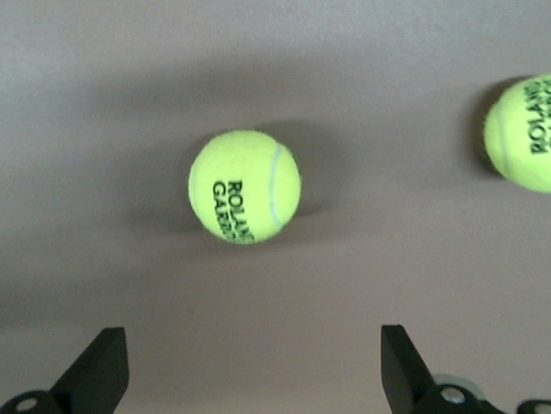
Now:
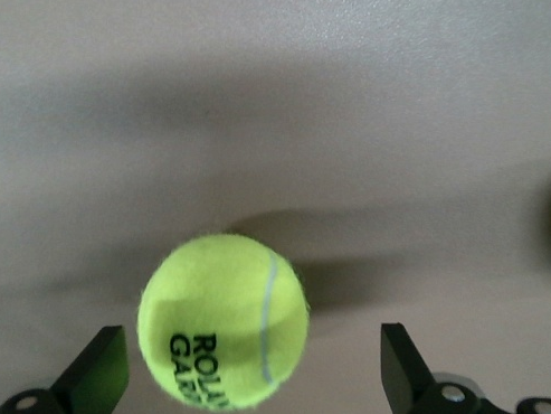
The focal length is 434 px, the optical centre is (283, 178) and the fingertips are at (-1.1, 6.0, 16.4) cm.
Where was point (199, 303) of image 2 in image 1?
[230, 164]
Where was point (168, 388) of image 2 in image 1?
[209, 224]
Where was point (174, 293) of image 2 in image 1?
[215, 159]
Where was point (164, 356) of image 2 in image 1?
[209, 197]
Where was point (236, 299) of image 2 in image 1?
[254, 162]
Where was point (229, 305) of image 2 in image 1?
[250, 165]
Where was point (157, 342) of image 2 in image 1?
[203, 189]
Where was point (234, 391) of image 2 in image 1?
[252, 220]
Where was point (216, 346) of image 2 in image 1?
[242, 188]
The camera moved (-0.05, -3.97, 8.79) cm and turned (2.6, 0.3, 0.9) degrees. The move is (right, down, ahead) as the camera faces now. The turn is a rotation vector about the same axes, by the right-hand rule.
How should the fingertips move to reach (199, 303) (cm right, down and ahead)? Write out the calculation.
Same point in image 1: (230, 164)
Lens distortion: small
Without the rotation = (230, 164) rotated by (-2.6, -0.3, -0.9) degrees = (228, 185)
Shift in y = 185 - 303 = -118 px
Pixels from centre = 185 - 178 = 7 px
Depth = (focal length × move down - pixels from centre × move ahead) / shift = (434 × (-3.97) - 7 × 8.79) / (-118) = (-1722.98 - 61.53) / (-118) = -1784.51 / (-118) = 15.1 cm
Right of the camera = (x - centre x) × depth / focal length = (199 - 283) × 15.1 / 434 = -2.9 cm
Down from the camera = (y - centre y) × depth / focal length = (303 - 178) × 15.1 / 434 = 4.3 cm
From the fingertips = (right, down, depth) - fingertips = (-2.9, 4.3, 15.1) - (-1.1, 6.0, 16.4) = (-1.8, -1.7, -1.3) cm
Would the fingertips close on that exact spot? maybe
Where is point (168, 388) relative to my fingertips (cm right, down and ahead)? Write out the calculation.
Same point in image 1: (209, 224)
Lens distortion: small
Without the rotation = (209, 224) rotated by (-2.6, -0.3, -0.9) degrees = (207, 245)
Shift in y = 245 - 388 = -143 px
Pixels from centre = 245 - 178 = 67 px
Depth = (focal length × move down - pixels from centre × move ahead) / shift = (434 × (-3.97) - 67 × 8.79) / (-143) = (-1722.98 - 588.93) / (-143) = -2311.91 / (-143) = 16.2 cm
Right of the camera = (x - centre x) × depth / focal length = (168 - 283) × 16.2 / 434 = -4.3 cm
Down from the camera = (y - centre y) × depth / focal length = (388 - 178) × 16.2 / 434 = 7.8 cm
From the fingertips = (right, down, depth) - fingertips = (-4.3, 7.8, 16.2) - (-1.1, 6.0, 16.4) = (-3.2, 1.8, -0.2) cm
Would the fingertips close on that exact spot? no
